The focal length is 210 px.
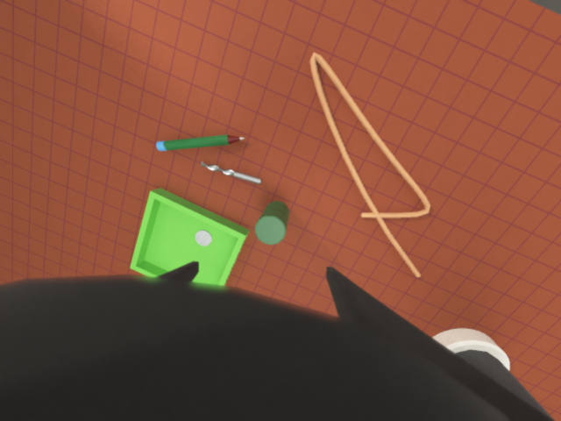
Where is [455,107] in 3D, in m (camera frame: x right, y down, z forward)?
(0.161, -0.095, 0.197)

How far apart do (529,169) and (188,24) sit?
35.3 centimetres

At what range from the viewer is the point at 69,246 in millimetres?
288

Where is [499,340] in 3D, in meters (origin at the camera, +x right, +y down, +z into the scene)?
(0.268, 0.160, 0.261)

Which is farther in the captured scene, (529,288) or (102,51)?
(529,288)

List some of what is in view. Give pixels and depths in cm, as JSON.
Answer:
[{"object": "cylinder", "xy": [273, 223], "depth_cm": 18.9}, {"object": "coin", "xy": [203, 238], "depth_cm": 25.7}, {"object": "tray", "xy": [179, 242], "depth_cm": 26.5}, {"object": "pen", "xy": [197, 142], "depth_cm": 22.0}]

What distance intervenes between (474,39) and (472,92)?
0.135ft

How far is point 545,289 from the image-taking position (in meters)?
0.237

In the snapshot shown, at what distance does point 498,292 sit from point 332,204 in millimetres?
216

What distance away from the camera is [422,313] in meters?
0.261

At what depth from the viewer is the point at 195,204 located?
0.823 ft

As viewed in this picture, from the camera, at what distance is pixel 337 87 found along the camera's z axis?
19.9cm

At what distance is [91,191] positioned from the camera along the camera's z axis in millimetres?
261

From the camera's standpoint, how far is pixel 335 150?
0.716 ft

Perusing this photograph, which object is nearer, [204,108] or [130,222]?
[204,108]

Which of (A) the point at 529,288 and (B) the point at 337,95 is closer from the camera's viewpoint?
(B) the point at 337,95

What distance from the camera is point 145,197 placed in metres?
0.256

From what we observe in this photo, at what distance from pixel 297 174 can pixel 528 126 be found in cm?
21.5
